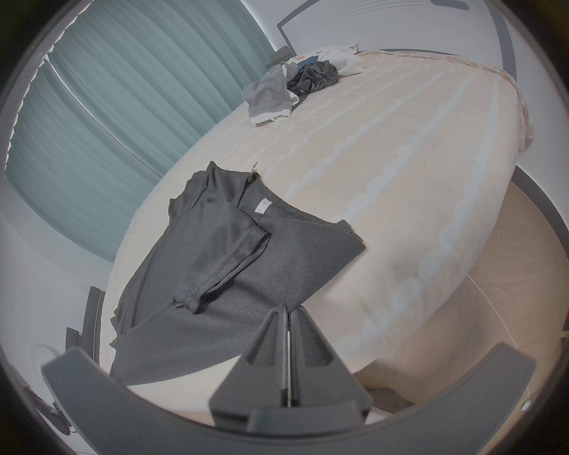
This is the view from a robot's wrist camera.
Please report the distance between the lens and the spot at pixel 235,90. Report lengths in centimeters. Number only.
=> 112.7
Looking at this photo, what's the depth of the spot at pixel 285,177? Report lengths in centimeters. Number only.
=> 20.2
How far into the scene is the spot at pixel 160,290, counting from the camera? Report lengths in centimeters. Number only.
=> 21.5
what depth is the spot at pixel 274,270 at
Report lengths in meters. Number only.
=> 0.122
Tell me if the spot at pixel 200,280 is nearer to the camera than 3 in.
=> no
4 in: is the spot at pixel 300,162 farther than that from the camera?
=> yes
